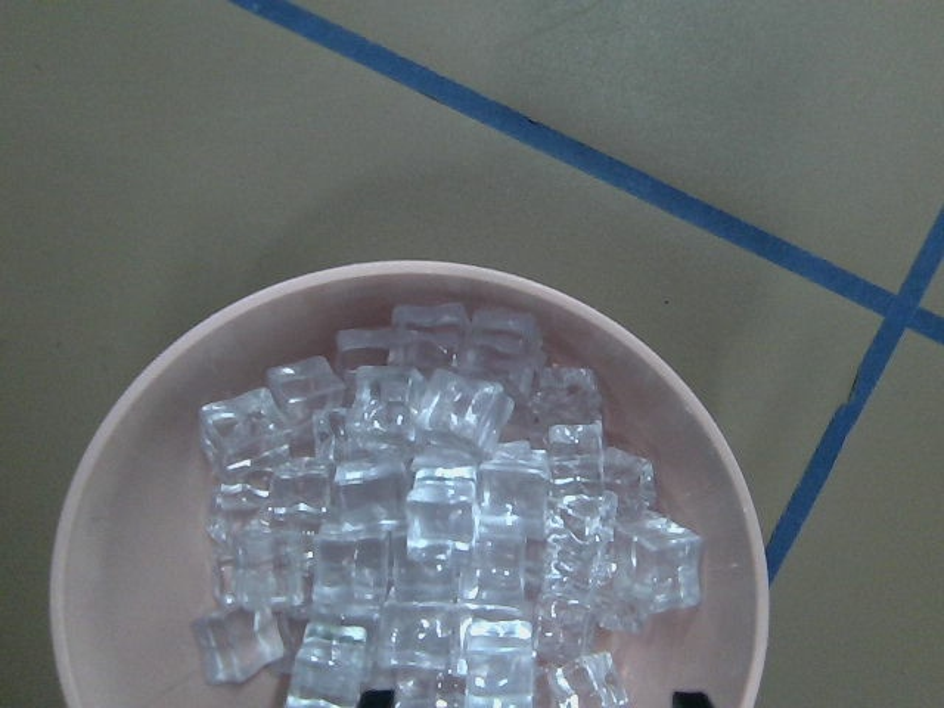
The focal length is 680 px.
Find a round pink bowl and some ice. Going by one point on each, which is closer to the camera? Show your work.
Round pink bowl: at (133, 546), depth ~ 21.8 cm
Ice: at (238, 640), depth ~ 24.3 cm
Compare the depths: 21.8 < 24.3
Closer: round pink bowl
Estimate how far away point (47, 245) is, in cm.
27.9
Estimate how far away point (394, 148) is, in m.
0.276
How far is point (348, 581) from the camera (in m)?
0.233
